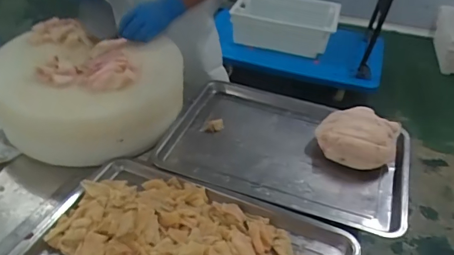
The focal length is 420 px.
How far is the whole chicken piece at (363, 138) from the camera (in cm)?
90.6
